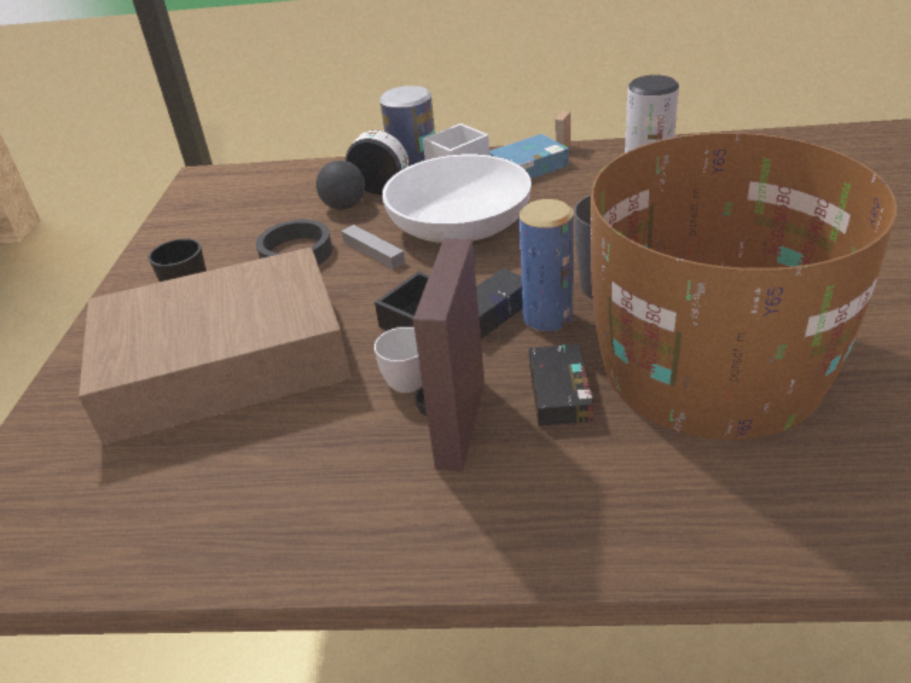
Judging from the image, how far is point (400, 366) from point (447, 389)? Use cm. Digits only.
12.6
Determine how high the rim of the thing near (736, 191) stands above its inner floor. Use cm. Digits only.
18.5
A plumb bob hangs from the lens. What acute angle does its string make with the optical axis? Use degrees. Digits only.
52
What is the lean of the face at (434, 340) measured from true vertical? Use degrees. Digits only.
0
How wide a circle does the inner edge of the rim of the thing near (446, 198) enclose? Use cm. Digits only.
18.2
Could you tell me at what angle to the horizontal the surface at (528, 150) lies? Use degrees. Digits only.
0
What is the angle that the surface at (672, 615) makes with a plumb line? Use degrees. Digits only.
0
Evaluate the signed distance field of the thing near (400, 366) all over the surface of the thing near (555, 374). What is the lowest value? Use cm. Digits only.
9.8
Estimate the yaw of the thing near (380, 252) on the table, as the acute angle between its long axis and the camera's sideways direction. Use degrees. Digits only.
47
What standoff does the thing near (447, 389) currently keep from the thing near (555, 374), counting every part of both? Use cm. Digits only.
4.6
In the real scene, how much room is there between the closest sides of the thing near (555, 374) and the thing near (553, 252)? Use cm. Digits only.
4.8
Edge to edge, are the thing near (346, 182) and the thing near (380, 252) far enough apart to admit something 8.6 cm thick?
no
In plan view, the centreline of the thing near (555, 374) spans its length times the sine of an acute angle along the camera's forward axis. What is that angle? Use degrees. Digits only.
89
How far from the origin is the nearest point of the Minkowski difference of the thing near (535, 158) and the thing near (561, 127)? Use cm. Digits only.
0.8
